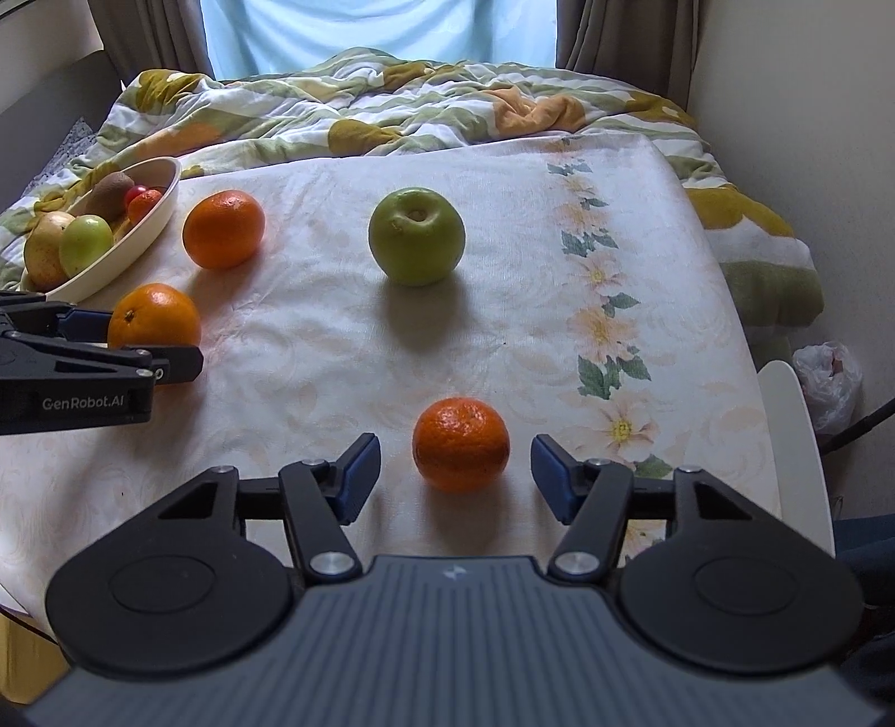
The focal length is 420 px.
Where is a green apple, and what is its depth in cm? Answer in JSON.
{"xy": [418, 236], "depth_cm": 19.2}
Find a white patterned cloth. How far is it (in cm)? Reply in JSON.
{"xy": [585, 311], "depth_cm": 20.7}
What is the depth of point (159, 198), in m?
0.261
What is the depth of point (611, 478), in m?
0.085
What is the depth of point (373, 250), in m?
0.208
